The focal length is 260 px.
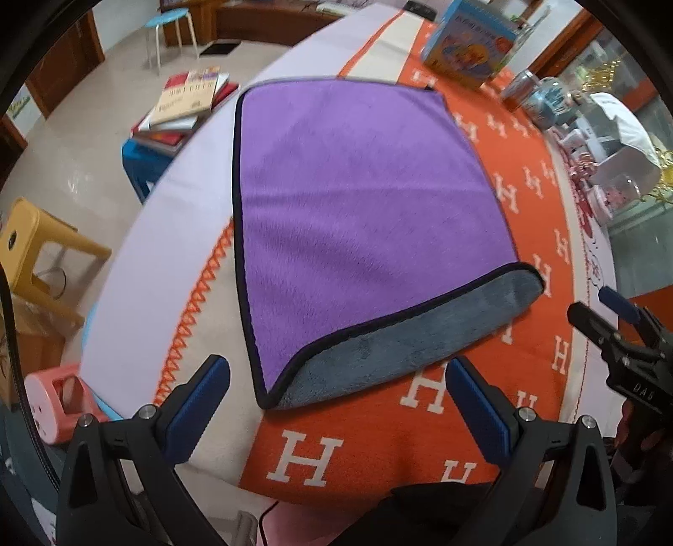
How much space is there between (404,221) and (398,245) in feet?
0.09

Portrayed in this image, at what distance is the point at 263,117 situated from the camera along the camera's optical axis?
0.21 metres

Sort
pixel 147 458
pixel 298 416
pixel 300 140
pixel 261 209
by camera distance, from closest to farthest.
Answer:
1. pixel 147 458
2. pixel 298 416
3. pixel 261 209
4. pixel 300 140

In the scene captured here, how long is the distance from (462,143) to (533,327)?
0.805 feet

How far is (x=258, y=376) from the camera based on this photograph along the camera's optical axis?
161 millimetres

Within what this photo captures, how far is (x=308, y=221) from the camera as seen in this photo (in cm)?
19.7

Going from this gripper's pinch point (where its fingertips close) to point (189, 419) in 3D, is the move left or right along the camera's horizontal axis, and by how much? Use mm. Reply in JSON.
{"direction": "left", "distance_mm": 50}

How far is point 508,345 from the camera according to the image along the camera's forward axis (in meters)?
0.22

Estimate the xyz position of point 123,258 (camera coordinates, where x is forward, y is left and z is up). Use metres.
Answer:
(0.163, 0.177, 0.021)

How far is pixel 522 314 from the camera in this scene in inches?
9.25

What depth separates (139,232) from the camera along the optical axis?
171 millimetres

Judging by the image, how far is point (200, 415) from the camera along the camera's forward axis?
0.257ft

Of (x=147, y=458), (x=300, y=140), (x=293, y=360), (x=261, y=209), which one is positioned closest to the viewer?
(x=147, y=458)

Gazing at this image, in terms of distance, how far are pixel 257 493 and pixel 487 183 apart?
0.40 m

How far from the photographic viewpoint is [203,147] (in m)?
0.20

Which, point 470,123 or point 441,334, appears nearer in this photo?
point 441,334

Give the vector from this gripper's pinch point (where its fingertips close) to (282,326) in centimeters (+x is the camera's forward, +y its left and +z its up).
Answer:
(4.5, 3.6, 0.5)

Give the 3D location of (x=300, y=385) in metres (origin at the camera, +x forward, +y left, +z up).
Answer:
(0.152, 0.021, -0.063)

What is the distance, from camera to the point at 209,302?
172mm

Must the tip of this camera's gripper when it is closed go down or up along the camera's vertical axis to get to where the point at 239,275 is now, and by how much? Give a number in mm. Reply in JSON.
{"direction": "up", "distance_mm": 41}

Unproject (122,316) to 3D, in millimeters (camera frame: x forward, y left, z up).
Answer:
(153, 169, -25)

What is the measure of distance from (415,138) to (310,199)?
0.15 metres

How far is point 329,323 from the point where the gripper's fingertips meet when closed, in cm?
5.2

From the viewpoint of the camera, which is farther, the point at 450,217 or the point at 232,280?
the point at 450,217

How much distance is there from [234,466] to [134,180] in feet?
2.50

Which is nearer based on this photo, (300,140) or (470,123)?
(300,140)

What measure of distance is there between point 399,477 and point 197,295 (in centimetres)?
22.0
